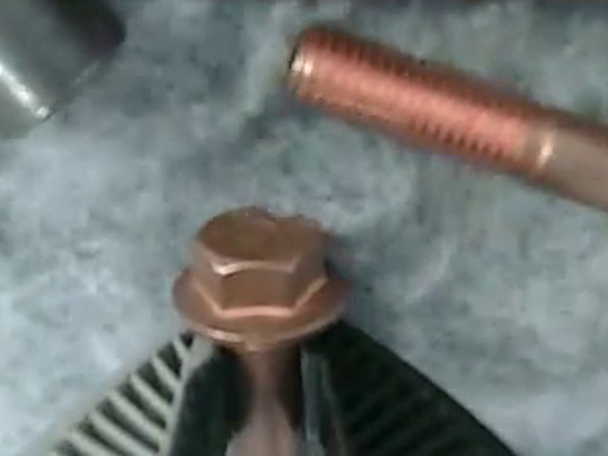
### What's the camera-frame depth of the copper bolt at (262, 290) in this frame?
10.9 cm from the camera.

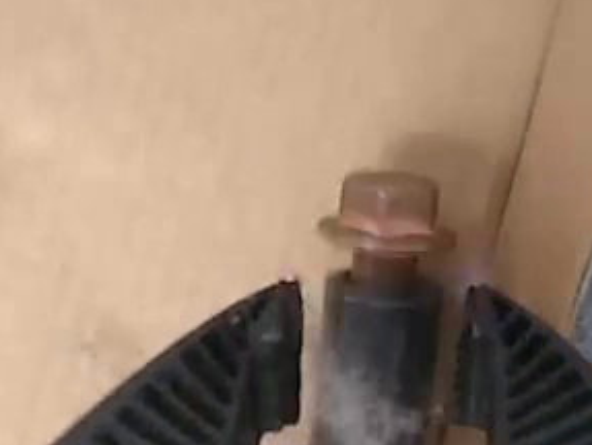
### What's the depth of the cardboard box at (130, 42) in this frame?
18.4 cm from the camera.

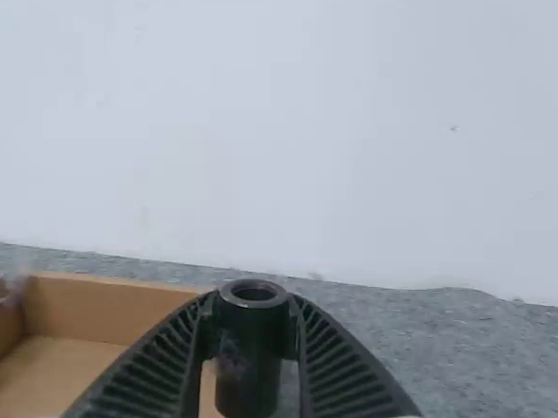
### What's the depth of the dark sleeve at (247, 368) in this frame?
11.8 cm from the camera.

